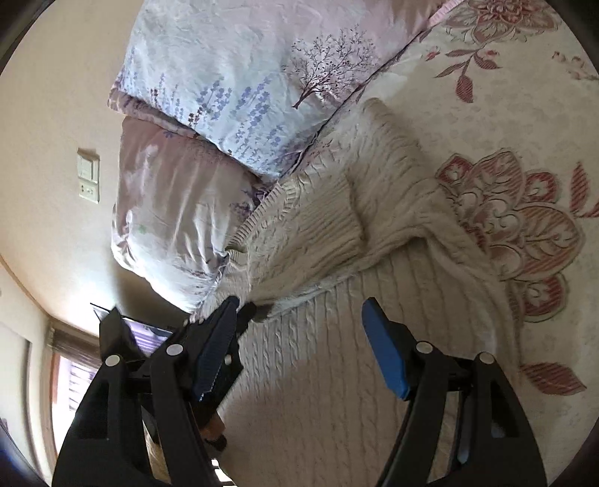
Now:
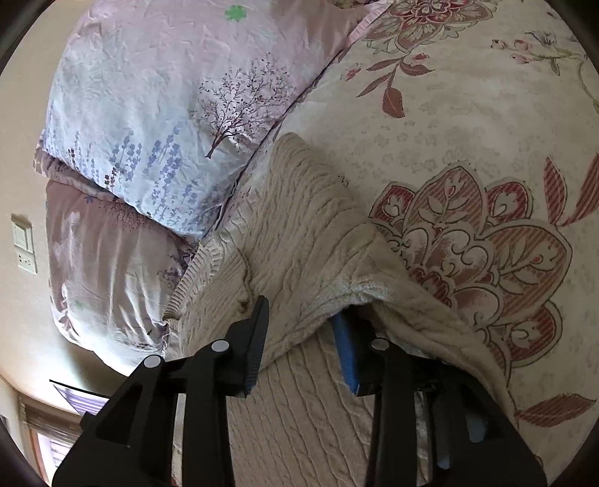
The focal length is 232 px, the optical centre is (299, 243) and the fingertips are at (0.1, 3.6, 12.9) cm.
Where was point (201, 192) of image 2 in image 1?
[284, 137]
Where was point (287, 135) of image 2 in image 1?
[372, 99]
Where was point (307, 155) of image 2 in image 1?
[390, 119]
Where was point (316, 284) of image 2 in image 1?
[389, 218]
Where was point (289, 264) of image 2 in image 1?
[367, 202]
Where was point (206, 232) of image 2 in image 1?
[283, 174]
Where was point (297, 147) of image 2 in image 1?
[381, 111]
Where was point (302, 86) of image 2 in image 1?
[386, 58]
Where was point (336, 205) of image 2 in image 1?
[411, 161]
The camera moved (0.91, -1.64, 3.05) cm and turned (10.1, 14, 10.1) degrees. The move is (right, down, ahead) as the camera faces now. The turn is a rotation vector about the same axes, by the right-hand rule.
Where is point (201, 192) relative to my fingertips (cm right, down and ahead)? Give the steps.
In image 1: (284, 137)
Lens distortion: too large to triangulate
Estimated depth ≈ 26.6 cm
Right of the camera ≈ -12.1 cm
Down from the camera ≈ -6.4 cm
Offset = (right, down, depth) − fingertips = (-12.1, -6.4, 26.6) − (0.1, 3.6, 12.9) = (-12.2, -10.0, 13.7) cm
Between the fingers? no
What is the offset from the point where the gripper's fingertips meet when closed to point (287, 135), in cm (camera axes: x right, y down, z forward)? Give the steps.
In image 1: (372, 99)
Lens distortion: too large to triangulate
Estimated depth ≈ 17.0 cm
Right of the camera ≈ -0.9 cm
Down from the camera ≈ -8.6 cm
Offset = (right, down, depth) − fingertips = (-0.9, -8.6, 17.0) − (0.1, 3.6, 12.9) = (-1.0, -12.2, 4.1) cm
Between the fingers? no
